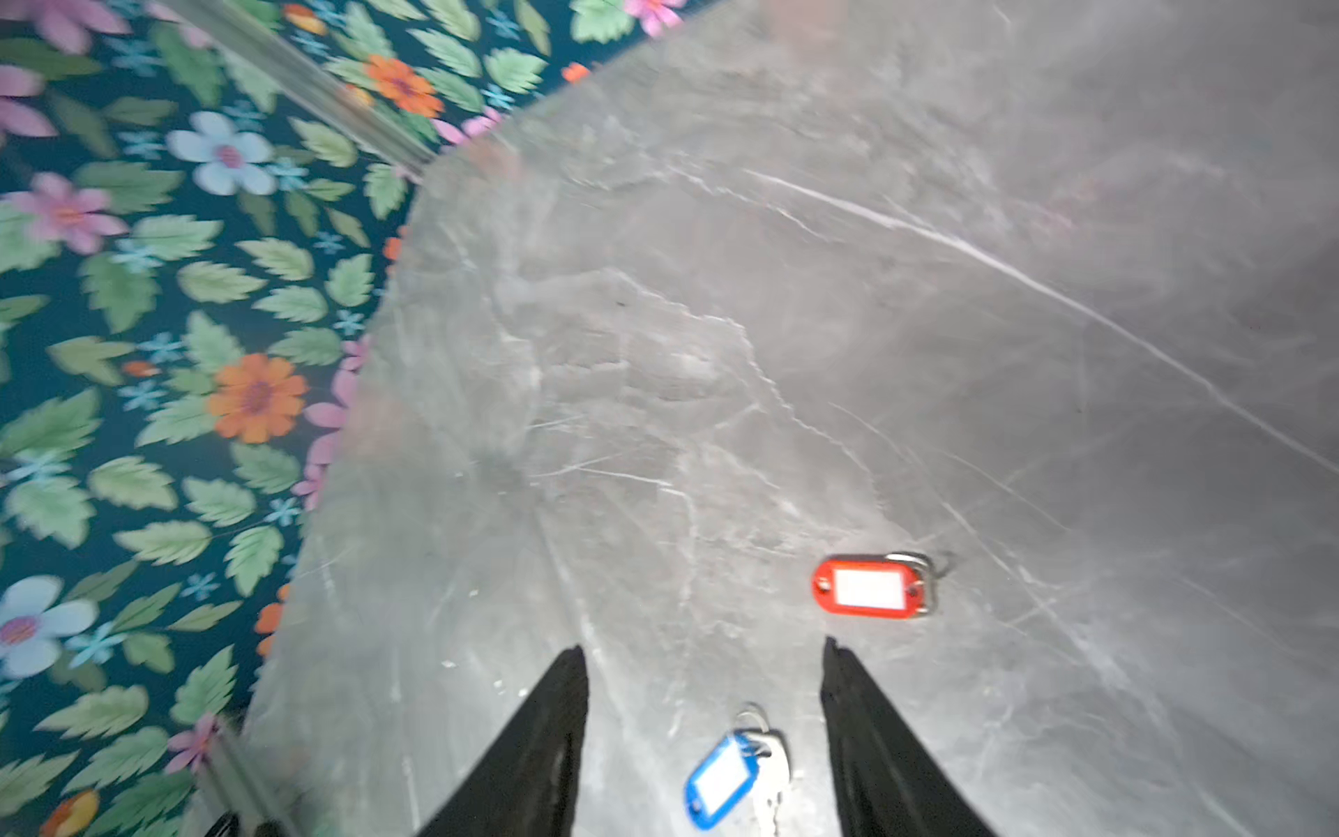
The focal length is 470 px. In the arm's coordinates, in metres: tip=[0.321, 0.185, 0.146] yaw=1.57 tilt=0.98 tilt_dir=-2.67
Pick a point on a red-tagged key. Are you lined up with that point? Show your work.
Red-tagged key: at (869, 586)
Spot straight below the gripper: (883, 629)
Gap right in the image ≈ -0.003 m
Gap up in the image ≈ 0.016 m
Image right, in the arm's axes = (cos(yaw), sin(yaw)) = (cos(1.57), sin(1.57)) = (0.001, 1.000)
Image up, in the arm's axes = (-sin(yaw), cos(yaw)) = (-1.000, 0.001)
Move = gap right * image right + gap up * image up = -0.003 * (0.001, 1.000) + 0.016 * (-1.000, 0.001) = (-0.016, -0.003) m
New position = tip + move = (0.321, 0.185) + (-0.016, -0.003) = (0.305, 0.182) m
Distance to move = sqrt((-0.016)^2 + (-0.003)^2) = 0.016 m
Lined up (within 0.02 m)? 0.016 < 0.02, so yes
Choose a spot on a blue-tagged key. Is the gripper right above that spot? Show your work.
Blue-tagged key: at (724, 778)
Spot straight below the gripper: (883, 629)
Gap right in the image ≈ -0.082 m
Gap up in the image ≈ -0.064 m
Image right, in the arm's axes = (cos(yaw), sin(yaw)) = (cos(1.57), sin(1.57)) = (0.001, 1.000)
Image up, in the arm's axes = (-sin(yaw), cos(yaw)) = (-1.000, 0.001)
Move = gap right * image right + gap up * image up = -0.082 * (0.001, 1.000) + (-0.064) * (-1.000, 0.001) = (0.064, -0.082) m
New position = tip + move = (0.321, 0.185) + (0.064, -0.082) = (0.385, 0.103) m
Distance to move = sqrt(0.064^2 + (-0.082)^2) = 0.104 m
Lined up (within 0.02 m)? 0.104 >= 0.02, so no
